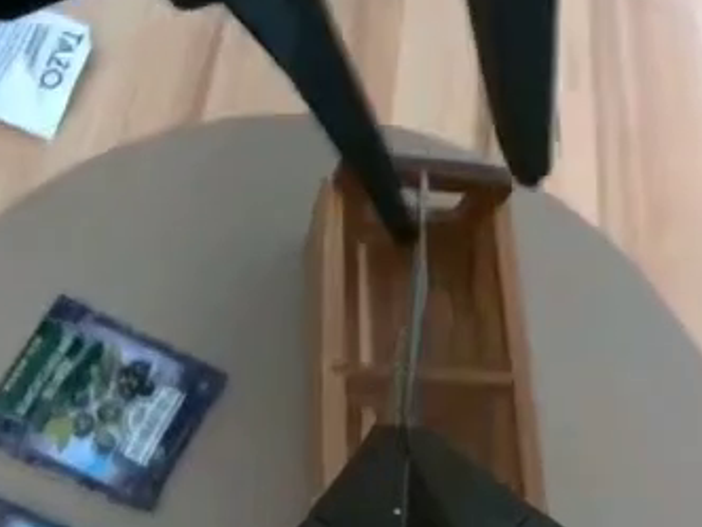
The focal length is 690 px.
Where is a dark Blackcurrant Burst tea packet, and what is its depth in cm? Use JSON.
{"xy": [100, 401], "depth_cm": 26.4}
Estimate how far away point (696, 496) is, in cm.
29.8
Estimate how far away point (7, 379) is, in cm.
26.3
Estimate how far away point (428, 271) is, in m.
0.30
